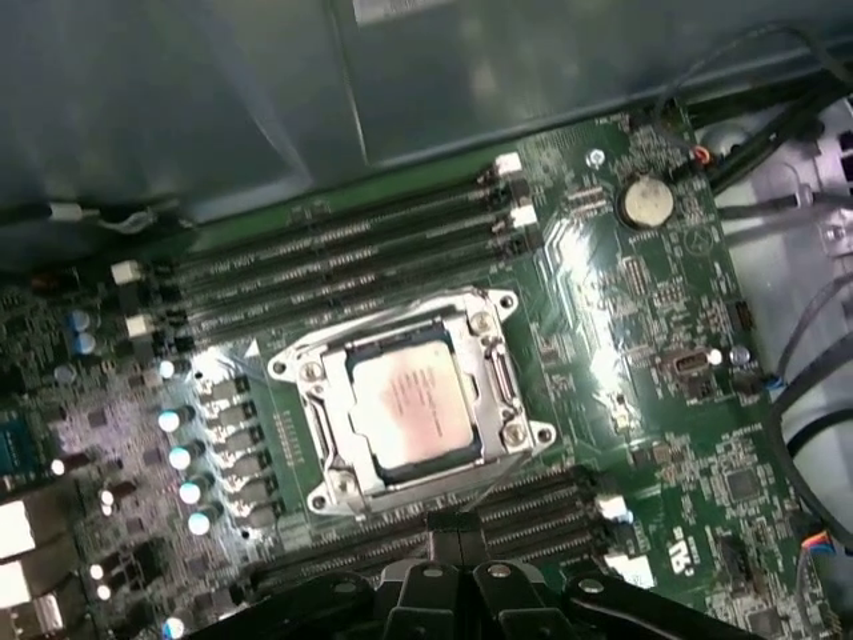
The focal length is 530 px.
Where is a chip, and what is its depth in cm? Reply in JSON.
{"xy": [744, 486], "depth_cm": 21.7}
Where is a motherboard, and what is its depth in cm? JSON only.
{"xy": [504, 332], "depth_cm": 21.4}
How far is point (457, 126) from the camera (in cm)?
19.0
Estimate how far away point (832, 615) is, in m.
0.218
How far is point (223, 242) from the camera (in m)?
0.209
